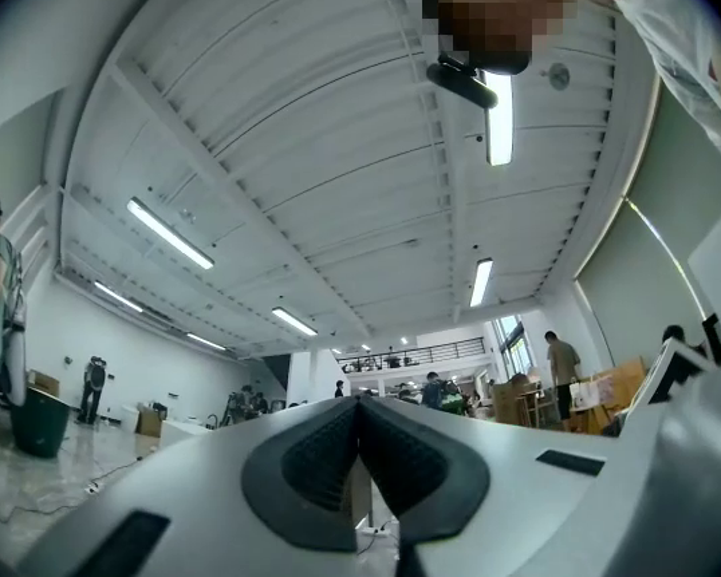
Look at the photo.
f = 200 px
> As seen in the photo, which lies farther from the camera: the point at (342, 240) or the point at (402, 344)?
The point at (402, 344)
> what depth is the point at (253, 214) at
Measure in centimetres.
182 centimeters
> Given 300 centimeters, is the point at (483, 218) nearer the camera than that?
Yes
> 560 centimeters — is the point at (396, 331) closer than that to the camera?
Yes
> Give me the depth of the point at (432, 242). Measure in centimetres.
242 centimeters
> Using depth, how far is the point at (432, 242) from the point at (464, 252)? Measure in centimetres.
43 centimeters
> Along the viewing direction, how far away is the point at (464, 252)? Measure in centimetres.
238 centimeters
